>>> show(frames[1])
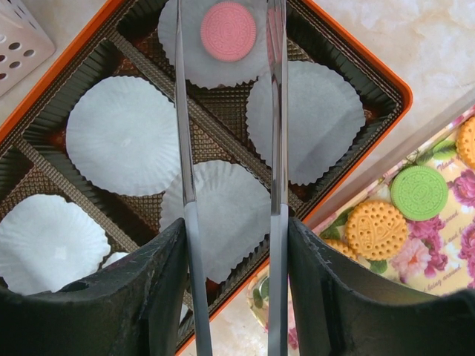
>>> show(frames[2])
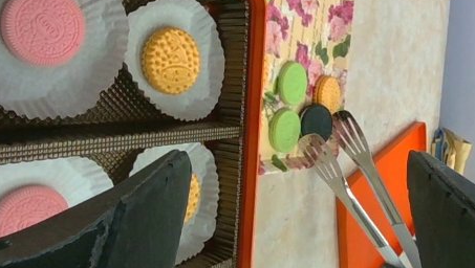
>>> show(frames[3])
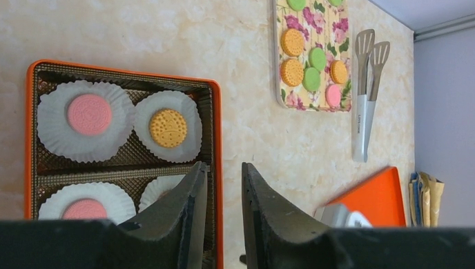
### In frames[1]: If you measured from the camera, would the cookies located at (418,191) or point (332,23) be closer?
Between the cookies located at (418,191) and point (332,23), the one that comes first in depth is point (332,23).

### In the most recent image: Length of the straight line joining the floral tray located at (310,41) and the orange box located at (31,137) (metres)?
Between the floral tray located at (310,41) and the orange box located at (31,137), the distance is 0.480m.

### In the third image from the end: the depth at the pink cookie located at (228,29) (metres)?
By my estimate, the pink cookie located at (228,29) is 0.257m from the camera.

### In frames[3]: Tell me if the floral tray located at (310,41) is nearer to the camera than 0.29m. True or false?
False.

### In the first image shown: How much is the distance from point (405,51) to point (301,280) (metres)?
Measured in 3D, the distance from point (405,51) to point (301,280) is 0.238m.

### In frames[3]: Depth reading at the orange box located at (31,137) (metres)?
Looking through the camera, the orange box located at (31,137) is about 0.240m away.

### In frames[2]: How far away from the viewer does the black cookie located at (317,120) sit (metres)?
The camera is separated from the black cookie located at (317,120) by 0.491m.

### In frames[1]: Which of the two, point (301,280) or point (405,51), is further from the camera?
Looking at point (301,280) and point (405,51), the one further back is point (405,51).

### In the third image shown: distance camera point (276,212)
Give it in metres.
The z-distance from the camera to point (276,212) is 0.086m.

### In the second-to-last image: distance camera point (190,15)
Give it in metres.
Point (190,15) is at a depth of 0.341m.

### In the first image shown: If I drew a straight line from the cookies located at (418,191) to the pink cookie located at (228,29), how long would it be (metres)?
The estimated distance from the pink cookie located at (228,29) to the cookies located at (418,191) is 0.201m.

